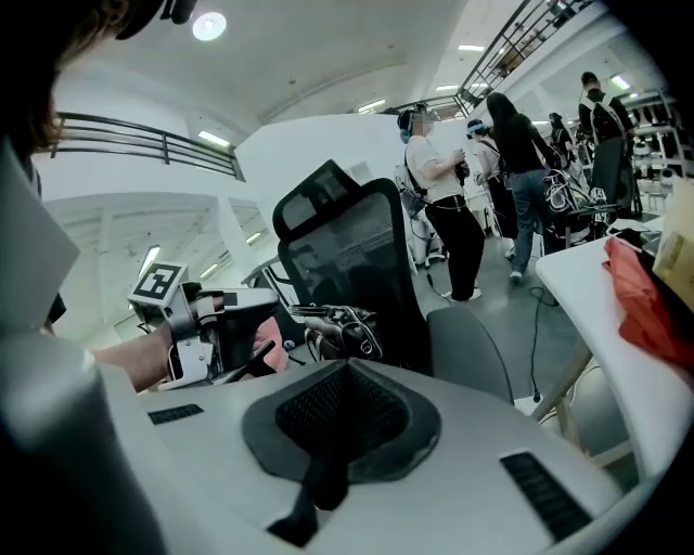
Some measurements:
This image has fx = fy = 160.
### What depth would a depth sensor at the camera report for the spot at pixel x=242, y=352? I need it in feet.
~0.6 ft

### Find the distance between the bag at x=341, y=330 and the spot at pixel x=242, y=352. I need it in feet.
~0.5 ft

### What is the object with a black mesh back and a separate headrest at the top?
An office chair.

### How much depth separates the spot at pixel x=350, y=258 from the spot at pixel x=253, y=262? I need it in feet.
~5.1 ft

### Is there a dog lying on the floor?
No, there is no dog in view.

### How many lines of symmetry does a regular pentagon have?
A regular pentagon has five lines of symmetry.

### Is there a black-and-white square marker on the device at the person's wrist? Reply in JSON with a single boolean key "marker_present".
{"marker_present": true}

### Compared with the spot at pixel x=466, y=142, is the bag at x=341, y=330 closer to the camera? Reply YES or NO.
YES

